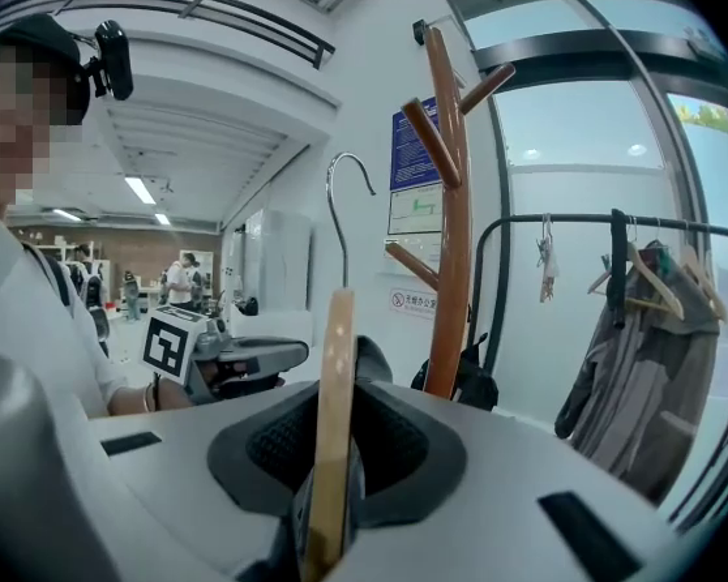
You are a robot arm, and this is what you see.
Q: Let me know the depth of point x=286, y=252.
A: 1239 mm
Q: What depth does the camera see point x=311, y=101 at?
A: 1081 mm
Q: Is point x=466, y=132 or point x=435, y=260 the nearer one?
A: point x=466, y=132
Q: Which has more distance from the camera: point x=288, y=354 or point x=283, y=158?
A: point x=283, y=158
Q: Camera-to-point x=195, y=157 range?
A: 1651 mm
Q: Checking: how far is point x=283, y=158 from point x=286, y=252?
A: 1248 mm
